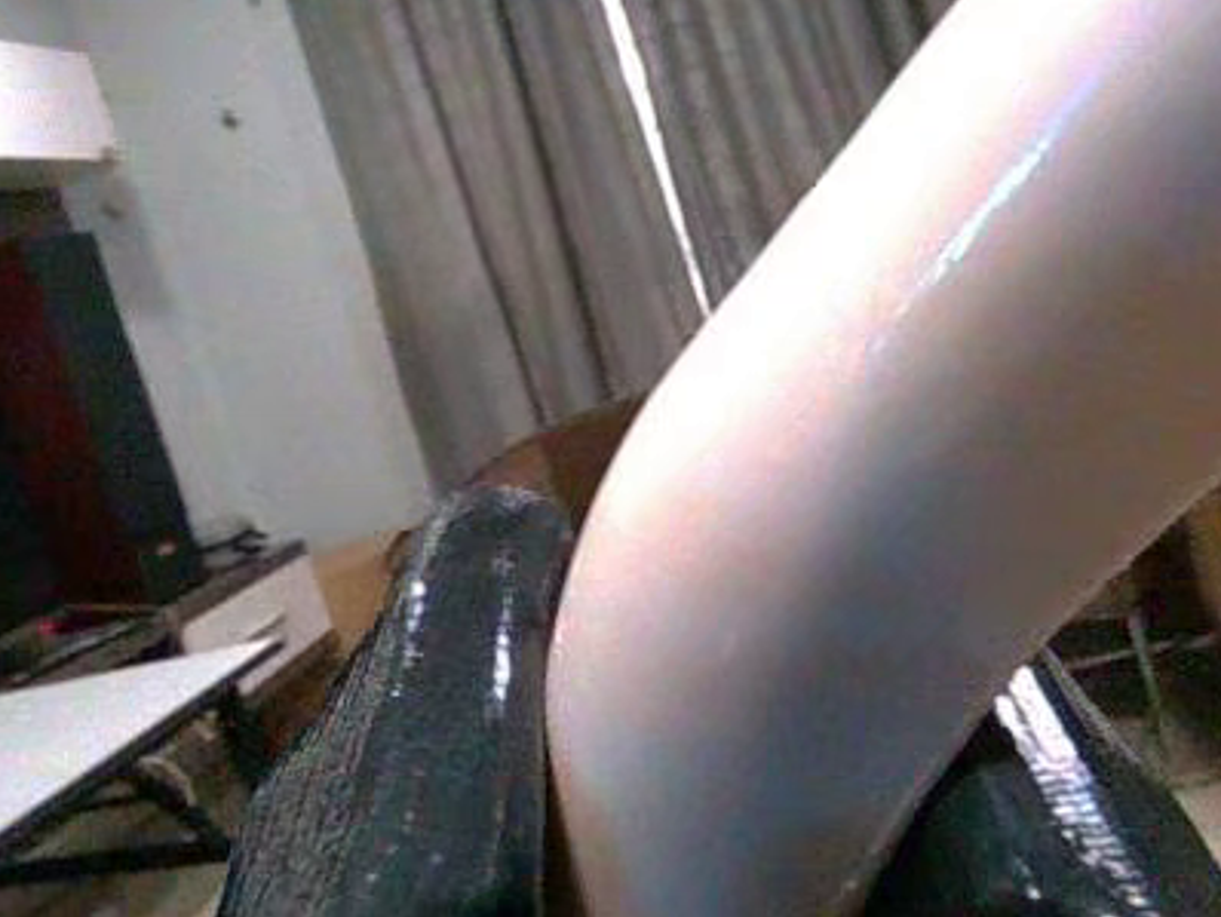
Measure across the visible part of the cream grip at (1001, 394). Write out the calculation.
True span ~ 2.4 cm
Edges: (784, 228), (1166, 521)
Span in pixels = sqrt((1166 - 784)**2 + (521 - 228)**2) = 481 px
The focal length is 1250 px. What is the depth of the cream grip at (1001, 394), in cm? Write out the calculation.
Depth = focal length * true span / span in pixels = 1250 * 2.4 / 481 = 6.2 cm
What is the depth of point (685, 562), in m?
0.062
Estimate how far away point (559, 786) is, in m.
0.066
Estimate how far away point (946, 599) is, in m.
0.058
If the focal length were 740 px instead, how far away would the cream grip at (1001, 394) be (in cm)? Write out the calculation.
Depth = focal length * true span / span in pixels = 740 * 2.4 / 481 = 3.7 cm
